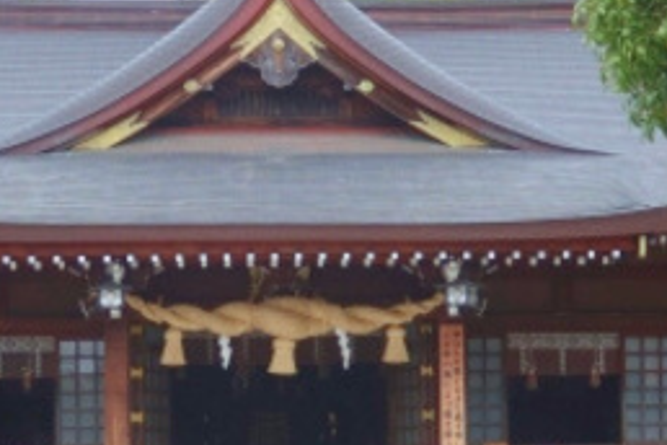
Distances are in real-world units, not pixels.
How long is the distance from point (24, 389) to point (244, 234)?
5490 mm

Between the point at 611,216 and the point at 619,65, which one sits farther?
the point at 611,216

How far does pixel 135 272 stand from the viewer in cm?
2581

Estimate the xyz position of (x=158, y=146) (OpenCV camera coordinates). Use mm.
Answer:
(-2290, -1001, 28226)

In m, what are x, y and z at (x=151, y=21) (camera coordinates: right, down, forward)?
(-2.89, -3.18, 34.15)

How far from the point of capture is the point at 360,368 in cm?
2993

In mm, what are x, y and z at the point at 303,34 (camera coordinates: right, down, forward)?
(-381, -2400, 27588)

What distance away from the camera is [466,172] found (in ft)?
89.8

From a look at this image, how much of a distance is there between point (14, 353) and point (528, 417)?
7735 millimetres

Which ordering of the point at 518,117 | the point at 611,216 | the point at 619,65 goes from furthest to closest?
the point at 518,117 > the point at 611,216 > the point at 619,65

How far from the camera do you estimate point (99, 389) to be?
26743 millimetres

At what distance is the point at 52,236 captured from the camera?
24636 mm

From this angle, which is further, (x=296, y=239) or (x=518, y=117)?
(x=518, y=117)

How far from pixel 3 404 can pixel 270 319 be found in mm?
5404

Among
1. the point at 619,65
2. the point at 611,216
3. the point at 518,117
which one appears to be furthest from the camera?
the point at 518,117

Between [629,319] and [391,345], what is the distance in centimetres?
303

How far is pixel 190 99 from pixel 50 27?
254 inches

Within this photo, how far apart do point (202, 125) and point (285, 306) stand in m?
3.38

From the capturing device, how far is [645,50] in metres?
13.1

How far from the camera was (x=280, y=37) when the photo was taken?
90.4 feet

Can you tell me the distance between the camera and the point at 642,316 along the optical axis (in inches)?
1056

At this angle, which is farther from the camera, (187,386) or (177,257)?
(187,386)

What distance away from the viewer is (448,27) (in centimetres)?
3457
